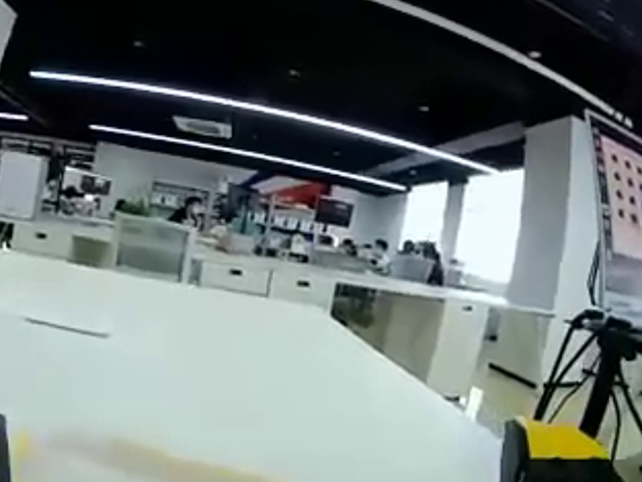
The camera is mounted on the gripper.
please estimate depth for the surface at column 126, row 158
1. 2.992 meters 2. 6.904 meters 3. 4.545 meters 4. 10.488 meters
3

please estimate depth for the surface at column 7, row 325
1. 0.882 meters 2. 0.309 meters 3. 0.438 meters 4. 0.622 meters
3

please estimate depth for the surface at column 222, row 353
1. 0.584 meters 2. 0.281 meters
1

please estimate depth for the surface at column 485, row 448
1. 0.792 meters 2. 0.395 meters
2

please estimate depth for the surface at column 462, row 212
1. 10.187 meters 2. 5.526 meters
2

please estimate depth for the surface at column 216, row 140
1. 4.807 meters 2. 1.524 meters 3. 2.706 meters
1

